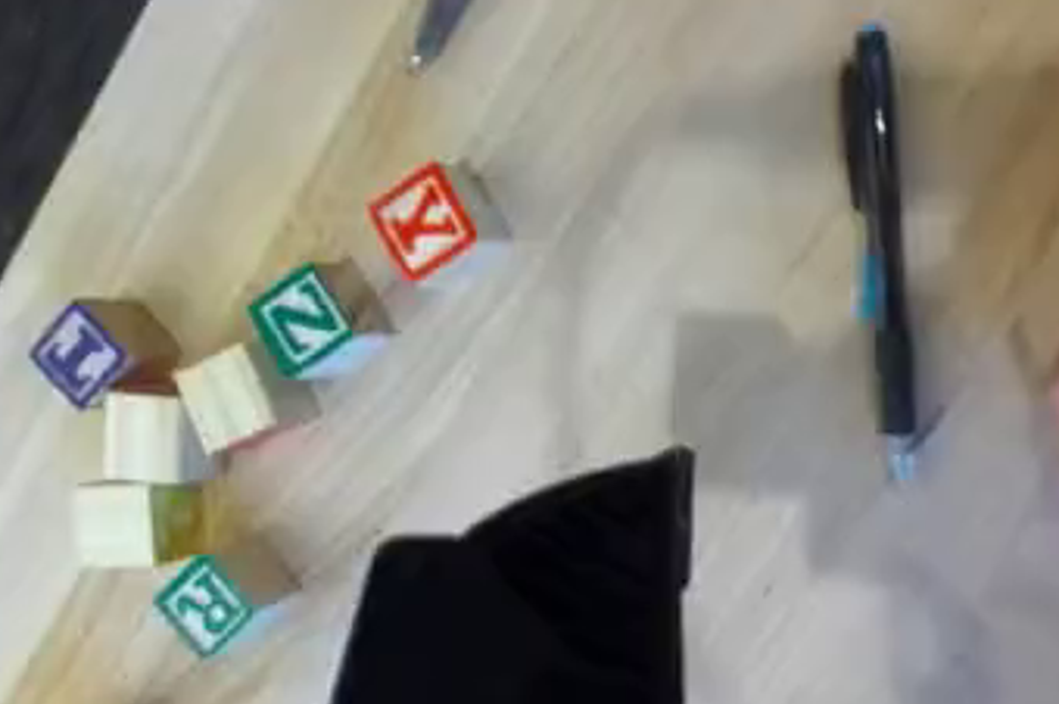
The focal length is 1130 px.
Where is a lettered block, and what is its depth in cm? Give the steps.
Location: (110, 341)
Opposite edges: (62, 392), (145, 308)
Size in the image = √((145 − 62)² + (392 − 308)²) = 118 px
Real size ≈ 4.1 cm
Distance from the camera = focal length × real size ÷ size in the image = 1130 × 4.1 ÷ 118 = 39.3 cm
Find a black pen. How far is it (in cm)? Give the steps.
Location: (870, 73)
Opposite edges: (862, 29), (894, 477)
Size in the image = √((894 − 862)² + (477 − 29)²) = 449 px
Real size ≈ 14.2 cm
Distance from the camera = focal length × real size ÷ size in the image = 1130 × 14.2 ÷ 449 = 35.7 cm
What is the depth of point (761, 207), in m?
0.376
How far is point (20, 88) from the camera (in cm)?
143.9
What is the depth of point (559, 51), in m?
0.386
